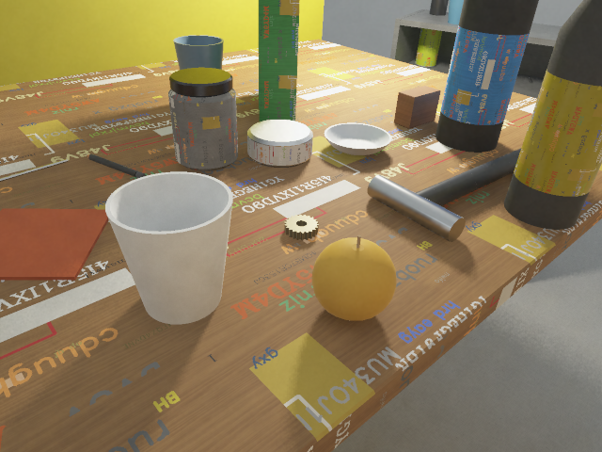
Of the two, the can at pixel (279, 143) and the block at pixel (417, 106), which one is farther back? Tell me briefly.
Probably the block.
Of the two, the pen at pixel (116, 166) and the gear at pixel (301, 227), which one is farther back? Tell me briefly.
Probably the pen.
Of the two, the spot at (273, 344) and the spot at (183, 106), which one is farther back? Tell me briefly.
Probably the spot at (183, 106).
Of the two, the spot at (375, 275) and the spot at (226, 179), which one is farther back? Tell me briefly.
Probably the spot at (226, 179).
